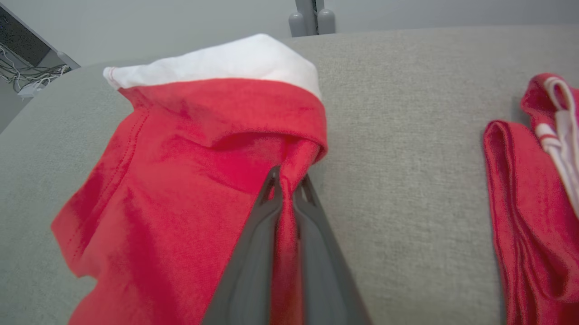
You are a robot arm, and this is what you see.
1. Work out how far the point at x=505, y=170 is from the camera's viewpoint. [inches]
4.9 in
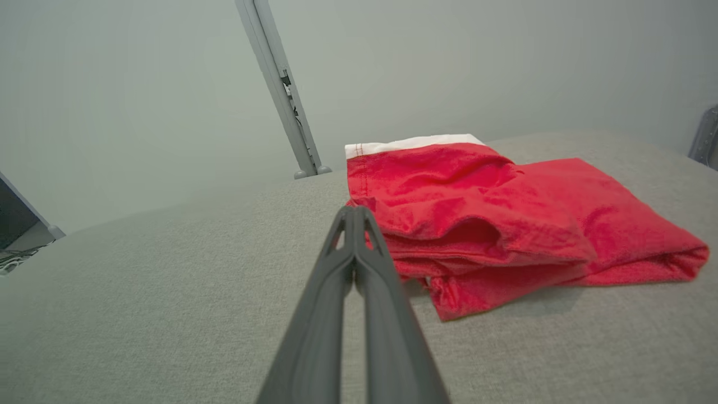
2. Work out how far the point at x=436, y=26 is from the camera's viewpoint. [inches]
22.6 in
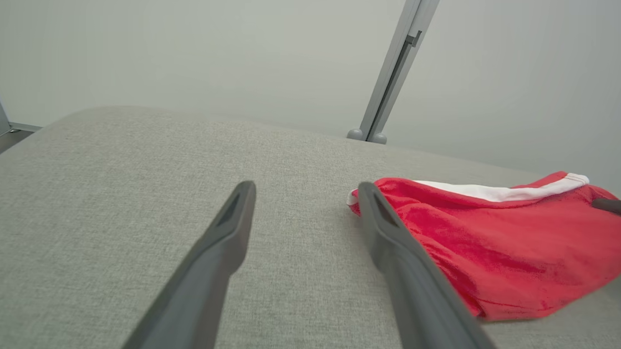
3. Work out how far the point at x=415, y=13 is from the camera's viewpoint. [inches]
22.6 in
